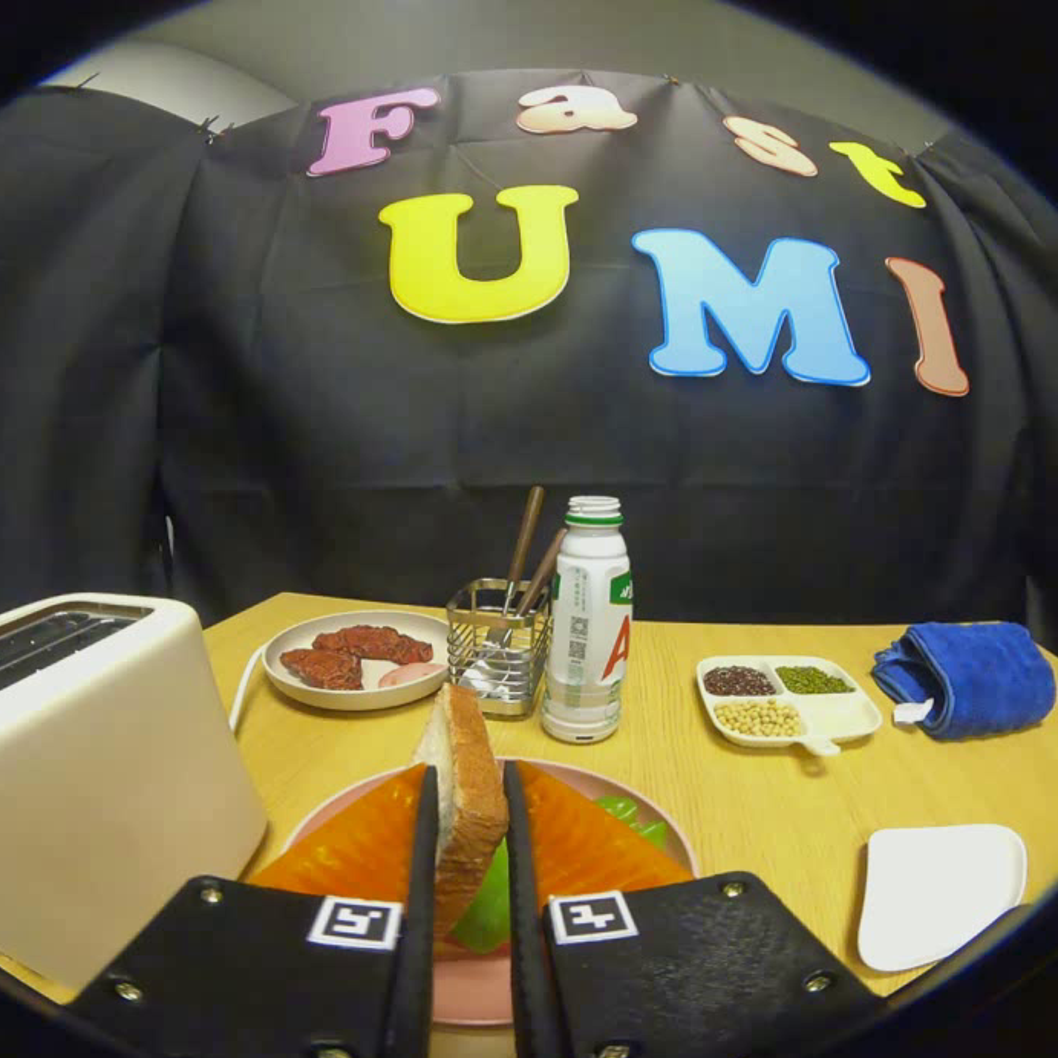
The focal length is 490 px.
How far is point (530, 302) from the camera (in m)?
0.614
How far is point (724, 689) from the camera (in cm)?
37.2
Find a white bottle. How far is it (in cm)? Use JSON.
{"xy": [587, 620], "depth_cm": 32.0}
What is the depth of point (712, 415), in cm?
59.7
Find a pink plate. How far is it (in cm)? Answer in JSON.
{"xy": [656, 827], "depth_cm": 19.5}
